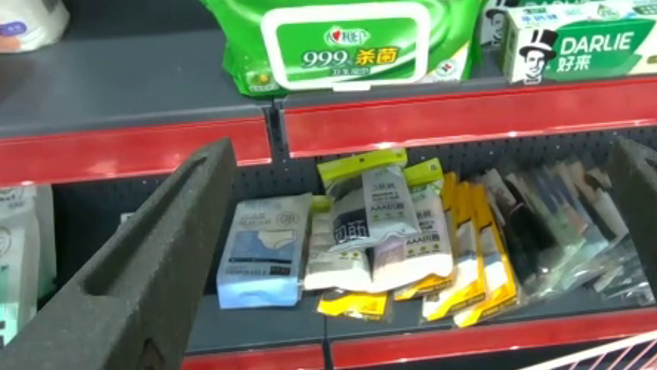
measured depth of pixel (93,151)	41.1 centimeters
Distance (pixel (93,151), pixel (440,73))	28.6 centimeters
nearest pick (pixel (71,24), pixel (604,313))	pixel (71,24)
pixel (107,125) z distance from camera	40.9 centimeters
distance camera to pixel (440,73)	37.9 centimeters
nearer to lens (pixel (107,83) / pixel (552,27))	pixel (552,27)
real distance pixel (107,125) to pixel (107,83)	5.5 centimeters
